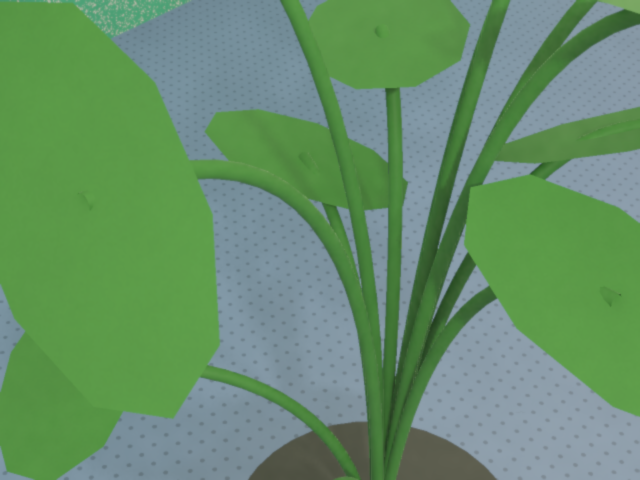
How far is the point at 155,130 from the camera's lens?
182 mm

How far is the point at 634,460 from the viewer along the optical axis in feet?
1.660

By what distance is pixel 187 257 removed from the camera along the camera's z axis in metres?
0.179

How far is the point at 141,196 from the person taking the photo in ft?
0.598

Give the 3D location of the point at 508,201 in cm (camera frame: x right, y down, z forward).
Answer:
(4.4, -0.9, 24.1)

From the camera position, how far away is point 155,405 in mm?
181

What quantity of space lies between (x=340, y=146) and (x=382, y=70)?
0.078 feet

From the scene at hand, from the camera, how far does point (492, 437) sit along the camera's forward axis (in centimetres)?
51.5

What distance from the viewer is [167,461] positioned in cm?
49.8

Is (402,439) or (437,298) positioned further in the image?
(402,439)

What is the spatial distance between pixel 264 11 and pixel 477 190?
0.655 m

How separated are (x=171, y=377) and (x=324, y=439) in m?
0.149

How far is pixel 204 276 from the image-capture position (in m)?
0.178

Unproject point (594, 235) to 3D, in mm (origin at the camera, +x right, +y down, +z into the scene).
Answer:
(63, -1, 240)

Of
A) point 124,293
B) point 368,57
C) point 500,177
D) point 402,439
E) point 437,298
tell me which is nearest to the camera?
point 124,293

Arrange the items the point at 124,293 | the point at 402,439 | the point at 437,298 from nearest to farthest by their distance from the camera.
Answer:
1. the point at 124,293
2. the point at 437,298
3. the point at 402,439

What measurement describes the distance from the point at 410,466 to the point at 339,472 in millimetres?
26

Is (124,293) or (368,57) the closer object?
(124,293)

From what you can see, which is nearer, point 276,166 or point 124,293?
point 124,293

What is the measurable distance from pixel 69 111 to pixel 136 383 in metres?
0.050

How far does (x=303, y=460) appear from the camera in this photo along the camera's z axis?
1.261ft

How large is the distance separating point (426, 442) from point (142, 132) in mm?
241

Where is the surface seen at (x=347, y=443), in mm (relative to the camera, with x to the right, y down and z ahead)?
(10, 76, 391)
